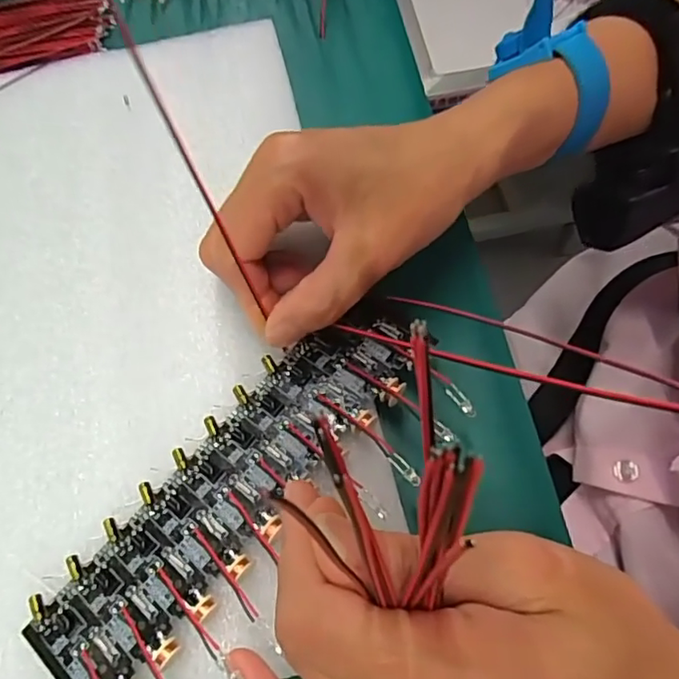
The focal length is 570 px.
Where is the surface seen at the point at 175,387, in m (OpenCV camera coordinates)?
(-0.063, 0.019, 0.209)

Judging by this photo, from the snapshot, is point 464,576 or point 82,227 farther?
point 82,227

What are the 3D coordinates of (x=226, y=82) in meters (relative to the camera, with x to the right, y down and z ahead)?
(-0.060, -0.132, 0.293)

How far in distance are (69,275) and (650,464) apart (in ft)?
0.97

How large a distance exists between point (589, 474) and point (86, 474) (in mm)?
259

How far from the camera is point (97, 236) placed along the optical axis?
0.25 meters

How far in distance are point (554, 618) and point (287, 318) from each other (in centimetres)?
11.7

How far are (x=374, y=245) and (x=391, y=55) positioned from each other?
18.3 cm

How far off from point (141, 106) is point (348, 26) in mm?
129

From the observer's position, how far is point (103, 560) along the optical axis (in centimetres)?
17.5

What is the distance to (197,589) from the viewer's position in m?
0.17

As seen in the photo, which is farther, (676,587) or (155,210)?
(676,587)

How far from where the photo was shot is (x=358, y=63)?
1.038ft

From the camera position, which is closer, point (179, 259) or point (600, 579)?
point (600, 579)

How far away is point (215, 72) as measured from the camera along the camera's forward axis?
0.30 metres

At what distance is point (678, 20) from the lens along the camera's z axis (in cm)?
24.6

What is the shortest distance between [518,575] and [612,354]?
25.2 cm

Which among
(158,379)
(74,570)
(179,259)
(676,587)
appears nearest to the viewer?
(74,570)

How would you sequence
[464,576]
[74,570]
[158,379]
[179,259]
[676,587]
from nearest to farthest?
[464,576] < [74,570] < [158,379] < [179,259] < [676,587]

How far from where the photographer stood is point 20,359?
0.22 meters

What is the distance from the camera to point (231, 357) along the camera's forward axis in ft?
0.70

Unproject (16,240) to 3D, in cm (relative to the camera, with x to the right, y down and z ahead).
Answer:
(-14.9, -4.5, 24.7)

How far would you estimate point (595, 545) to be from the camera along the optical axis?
12.91 inches
